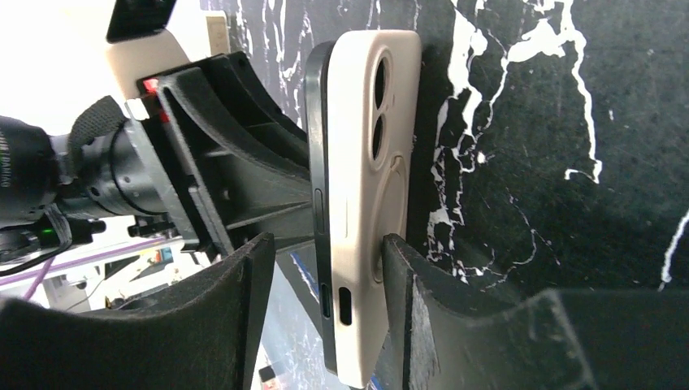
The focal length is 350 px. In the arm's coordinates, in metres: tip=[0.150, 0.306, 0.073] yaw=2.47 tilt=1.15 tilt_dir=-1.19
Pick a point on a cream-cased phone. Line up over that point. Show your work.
Cream-cased phone: pixel (374, 68)
Going straight down, the gripper lands at: (433, 212)
Gap right in the picture ≈ 0.019 m (as if seen from straight overhead; perspective puts the point's pixel left of the landing spot)
Gap up in the picture ≈ 0.069 m
Picture right, in the arm's axes = (cos(yaw), sin(yaw)) = (cos(2.47), sin(2.47)) = (-0.783, 0.622)
Picture up, in the arm's axes = (-sin(yaw), cos(yaw)) = (-0.622, -0.783)
Move = gap right × picture right + gap up × picture up = 0.019 × (-0.783, 0.622) + 0.069 × (-0.622, -0.783) = (-0.058, -0.042) m
Goal = tip + move = (0.150, 0.306) + (-0.058, -0.042) = (0.092, 0.264) m
Length of the move = √((-0.058)² + (-0.042)²) = 0.072 m
Lined up before the move (within 0.02 m)? 0.072 ≥ 0.02, so no
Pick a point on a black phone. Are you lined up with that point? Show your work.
Black phone: pixel (319, 57)
Going straight down, the gripper lands at: (433, 212)
Gap right in the picture ≈ 0.006 m (as if seen from straight overhead; perspective puts the point's pixel left of the landing spot)
Gap up in the picture ≈ 0.073 m
Picture right, in the arm's axes = (cos(yaw), sin(yaw)) = (cos(2.47), sin(2.47)) = (-0.783, 0.622)
Picture up, in the arm's axes = (-sin(yaw), cos(yaw)) = (-0.622, -0.783)
Move = gap right × picture right + gap up × picture up = 0.006 × (-0.783, 0.622) + 0.073 × (-0.622, -0.783) = (-0.050, -0.053) m
Goal = tip + move = (0.150, 0.306) + (-0.050, -0.053) = (0.100, 0.253) m
Length of the move = √((-0.050)² + (-0.053)²) = 0.073 m
Lined up (within 0.02 m)? 0.073 ≥ 0.02, so no
